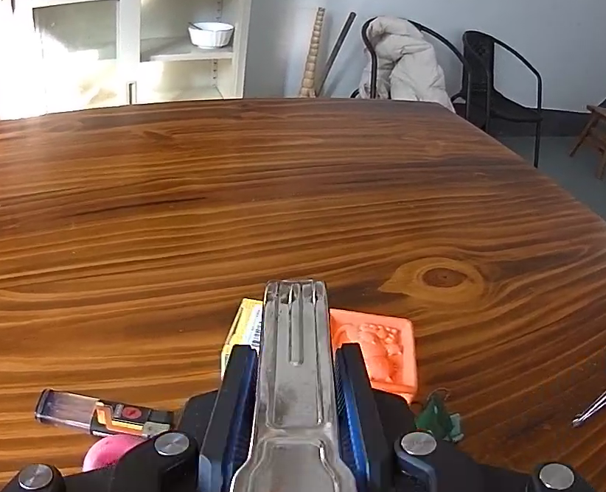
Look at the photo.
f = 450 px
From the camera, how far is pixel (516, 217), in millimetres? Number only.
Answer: 501
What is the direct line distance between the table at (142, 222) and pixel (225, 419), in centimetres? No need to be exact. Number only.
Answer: 34
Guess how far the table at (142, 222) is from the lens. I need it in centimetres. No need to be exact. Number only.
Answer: 40
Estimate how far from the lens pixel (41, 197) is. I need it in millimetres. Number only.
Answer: 406
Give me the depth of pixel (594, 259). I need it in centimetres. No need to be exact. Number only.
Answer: 45
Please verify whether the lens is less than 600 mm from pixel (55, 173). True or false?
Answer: True
